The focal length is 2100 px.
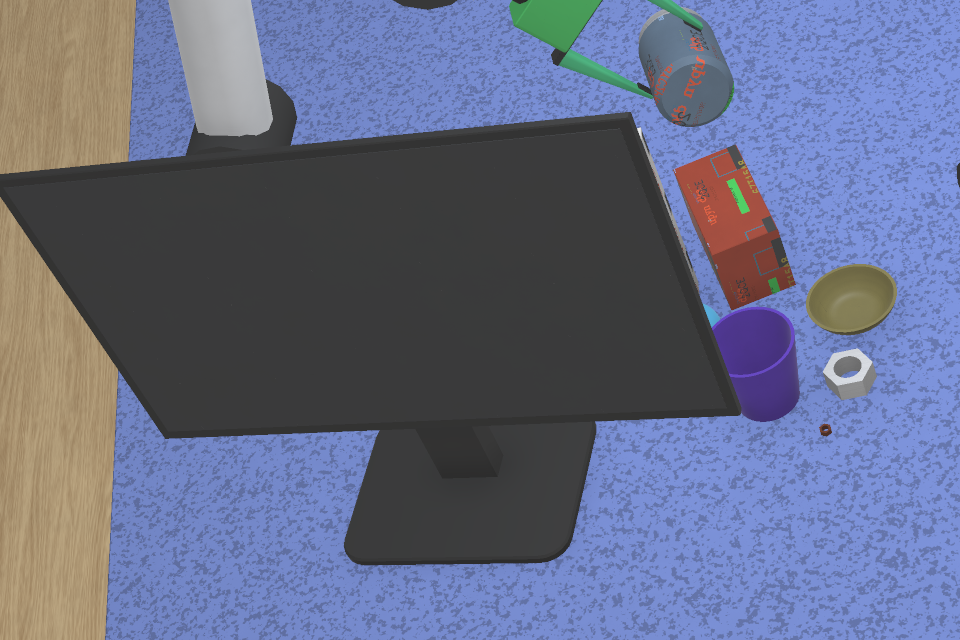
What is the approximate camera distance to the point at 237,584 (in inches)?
76.42

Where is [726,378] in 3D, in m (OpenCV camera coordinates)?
(0.202, 0.048, 1.720)

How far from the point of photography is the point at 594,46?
230.3 centimetres

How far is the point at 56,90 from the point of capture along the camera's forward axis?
4188 millimetres

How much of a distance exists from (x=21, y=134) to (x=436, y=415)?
247.8cm

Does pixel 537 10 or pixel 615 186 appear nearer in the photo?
pixel 615 186

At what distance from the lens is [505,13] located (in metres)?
2.397

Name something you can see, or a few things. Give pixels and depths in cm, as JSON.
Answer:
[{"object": "monitor", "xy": [398, 312], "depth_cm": 174.6}, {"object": "box", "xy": [734, 227], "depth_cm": 193.0}]

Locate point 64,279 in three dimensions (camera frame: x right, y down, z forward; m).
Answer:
(-0.358, -0.035, 1.810)

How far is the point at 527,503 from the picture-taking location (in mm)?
1879

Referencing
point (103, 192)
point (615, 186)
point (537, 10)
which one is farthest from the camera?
point (537, 10)

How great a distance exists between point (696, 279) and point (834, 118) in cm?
24.2

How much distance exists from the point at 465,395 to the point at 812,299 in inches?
13.51

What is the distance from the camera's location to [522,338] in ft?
5.698

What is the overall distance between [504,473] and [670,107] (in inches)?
15.20

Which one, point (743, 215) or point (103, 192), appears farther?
point (743, 215)

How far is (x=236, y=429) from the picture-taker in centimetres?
192.7

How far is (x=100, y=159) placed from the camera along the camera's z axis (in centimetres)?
398.0
